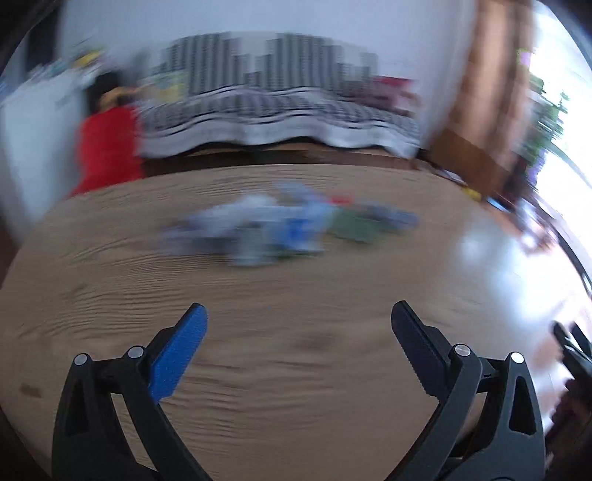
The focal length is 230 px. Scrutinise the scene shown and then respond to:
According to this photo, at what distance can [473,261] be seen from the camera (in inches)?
12.37

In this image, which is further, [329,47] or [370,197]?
[329,47]

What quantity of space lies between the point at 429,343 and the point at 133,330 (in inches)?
10.04

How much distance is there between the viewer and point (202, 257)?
26.6 cm

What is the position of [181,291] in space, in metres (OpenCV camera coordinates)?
(-0.130, 0.058, 0.226)

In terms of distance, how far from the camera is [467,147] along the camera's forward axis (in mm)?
1572

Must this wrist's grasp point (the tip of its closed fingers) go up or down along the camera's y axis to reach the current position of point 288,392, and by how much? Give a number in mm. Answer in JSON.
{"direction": "down", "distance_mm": 97}

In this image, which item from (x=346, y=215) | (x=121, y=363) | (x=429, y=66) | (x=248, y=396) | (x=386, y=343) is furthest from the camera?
(x=429, y=66)

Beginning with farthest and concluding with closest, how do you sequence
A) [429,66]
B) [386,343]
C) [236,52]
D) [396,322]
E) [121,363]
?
[429,66], [236,52], [386,343], [396,322], [121,363]

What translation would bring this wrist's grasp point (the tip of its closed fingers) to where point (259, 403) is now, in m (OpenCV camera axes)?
(-0.031, 0.104, 0.024)

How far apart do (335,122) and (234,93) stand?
0.686 m

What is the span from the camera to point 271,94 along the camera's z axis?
3.851 feet

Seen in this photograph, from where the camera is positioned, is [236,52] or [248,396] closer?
[248,396]

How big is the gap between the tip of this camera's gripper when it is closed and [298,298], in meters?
0.113

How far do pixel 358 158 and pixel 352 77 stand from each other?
0.692 metres

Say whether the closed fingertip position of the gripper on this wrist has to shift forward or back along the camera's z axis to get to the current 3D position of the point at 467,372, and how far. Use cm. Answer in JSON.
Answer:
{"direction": "back", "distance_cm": 8.0}

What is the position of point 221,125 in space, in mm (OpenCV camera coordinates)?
(-321, -483, 833)

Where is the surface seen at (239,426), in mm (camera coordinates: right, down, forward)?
(-48, 154, 136)

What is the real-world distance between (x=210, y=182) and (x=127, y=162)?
654 millimetres

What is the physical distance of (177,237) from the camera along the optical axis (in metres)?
0.285

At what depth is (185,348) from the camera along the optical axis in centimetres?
7.9

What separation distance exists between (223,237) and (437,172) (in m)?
2.231

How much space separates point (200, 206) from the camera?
0.341 meters

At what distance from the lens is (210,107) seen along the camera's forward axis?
818 millimetres

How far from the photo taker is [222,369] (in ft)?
0.567

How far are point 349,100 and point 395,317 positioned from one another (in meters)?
1.621
